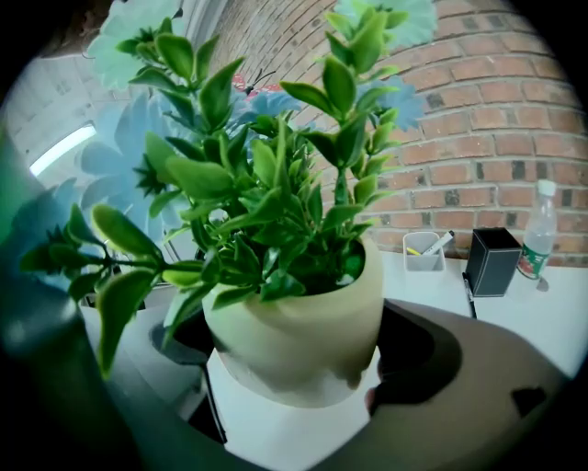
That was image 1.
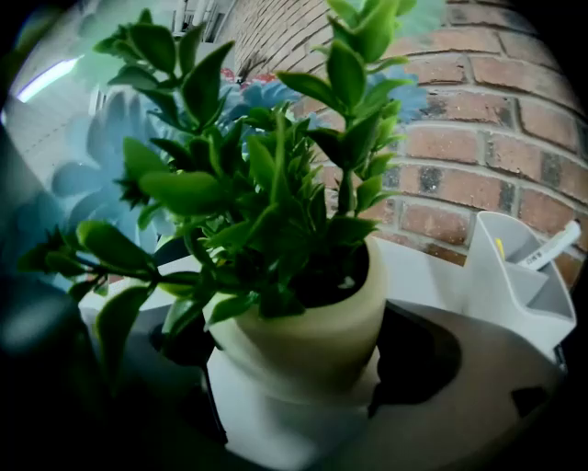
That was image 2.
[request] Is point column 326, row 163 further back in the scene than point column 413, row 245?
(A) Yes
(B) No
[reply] (A) Yes
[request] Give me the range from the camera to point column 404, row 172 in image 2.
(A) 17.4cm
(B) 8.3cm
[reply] (A) 17.4cm
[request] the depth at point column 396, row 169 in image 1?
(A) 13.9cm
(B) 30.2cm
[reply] (B) 30.2cm
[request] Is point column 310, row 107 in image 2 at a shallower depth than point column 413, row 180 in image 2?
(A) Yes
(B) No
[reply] (B) No
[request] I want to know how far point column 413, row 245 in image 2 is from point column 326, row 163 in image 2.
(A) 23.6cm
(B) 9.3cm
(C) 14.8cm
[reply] (A) 23.6cm
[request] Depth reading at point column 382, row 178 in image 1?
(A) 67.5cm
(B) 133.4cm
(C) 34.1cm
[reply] (C) 34.1cm
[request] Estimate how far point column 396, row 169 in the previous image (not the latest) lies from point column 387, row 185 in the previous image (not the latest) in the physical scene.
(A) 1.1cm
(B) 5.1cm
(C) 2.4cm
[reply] (B) 5.1cm
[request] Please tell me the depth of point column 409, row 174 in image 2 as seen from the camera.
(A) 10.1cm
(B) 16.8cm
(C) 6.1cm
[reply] (B) 16.8cm
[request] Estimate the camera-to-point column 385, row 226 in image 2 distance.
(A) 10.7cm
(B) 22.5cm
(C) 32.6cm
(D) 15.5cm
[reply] (B) 22.5cm
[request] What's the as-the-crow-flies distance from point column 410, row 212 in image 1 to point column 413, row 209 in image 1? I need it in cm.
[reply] 1.3cm
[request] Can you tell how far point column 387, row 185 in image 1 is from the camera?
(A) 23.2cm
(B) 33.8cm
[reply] (B) 33.8cm
